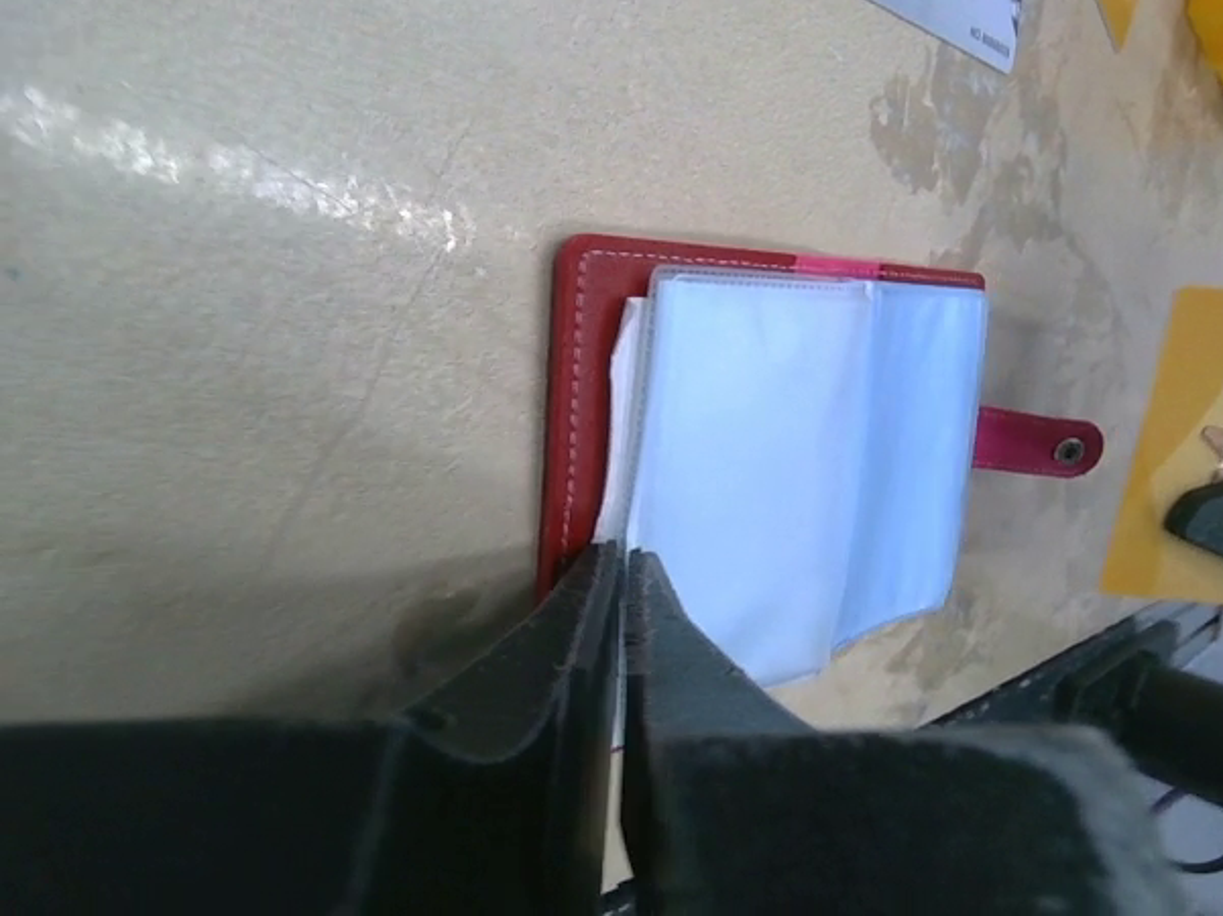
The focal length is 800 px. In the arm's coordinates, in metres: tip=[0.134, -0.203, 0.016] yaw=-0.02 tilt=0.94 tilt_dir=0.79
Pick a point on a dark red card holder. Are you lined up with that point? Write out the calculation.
Dark red card holder: pixel (603, 269)
Spot straight below the gripper: (595, 554)
Gap right in the image ≈ -0.003 m
Gap up in the image ≈ 0.054 m
Image right, in the arm's axes = (cos(yaw), sin(yaw)) = (cos(-0.02), sin(-0.02)) = (1.000, -0.020)
Image up, in the arm's axes = (-sin(yaw), cos(yaw)) = (0.020, 1.000)
Move = gap right × image right + gap up × image up = -0.003 × (1.000, -0.020) + 0.054 × (0.020, 1.000) = (-0.002, 0.054) m
Target = tip + move = (0.134, -0.203) + (-0.002, 0.054) = (0.132, -0.149) m
Distance to move = √((-0.002)² + 0.054²) = 0.054 m
Lined up (within 0.02 m)? 0.054 ≥ 0.02, so no
